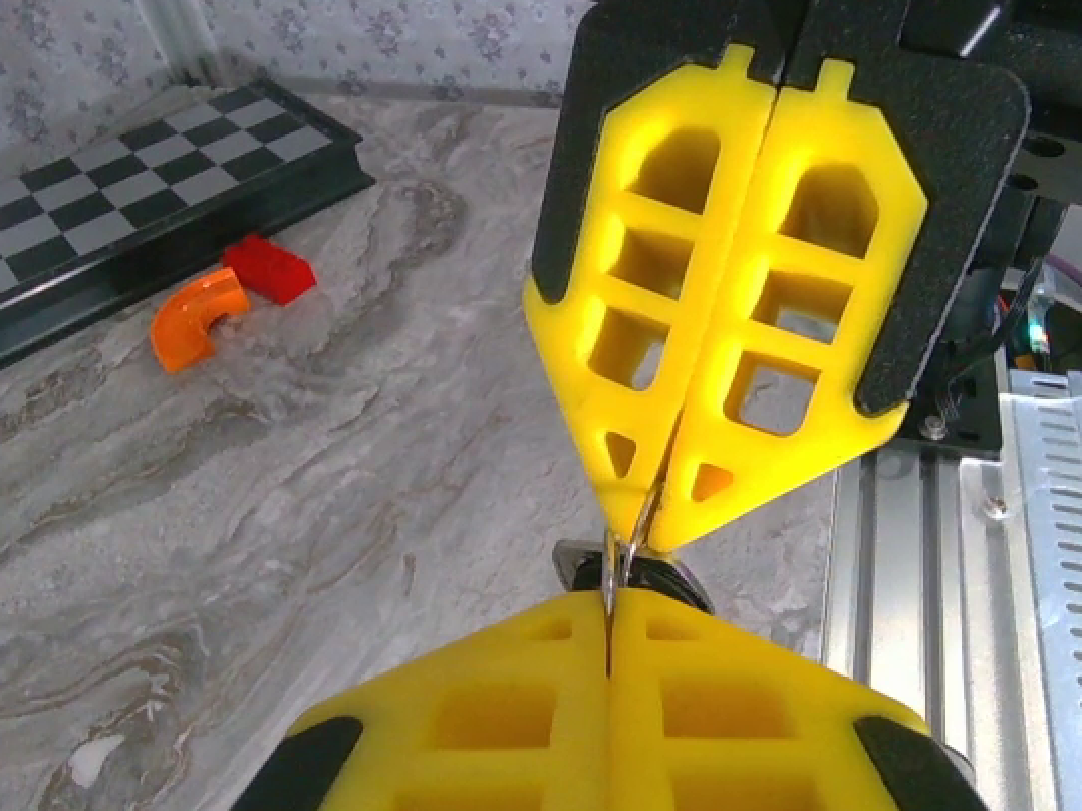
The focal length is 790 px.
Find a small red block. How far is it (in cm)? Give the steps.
Position in the image: (269, 272)
Opposite edges: (258, 291), (280, 248)
Size in pixels = √((280 − 258)² + (291 − 248)²) = 48 px
True size ≈ 3.3 cm
Distance from the camera = focal length × true size ÷ size in pixels = 790 × 3.3 ÷ 48 = 54.3 cm
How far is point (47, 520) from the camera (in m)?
0.424
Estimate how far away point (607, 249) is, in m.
0.102
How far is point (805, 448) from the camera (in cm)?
9.7
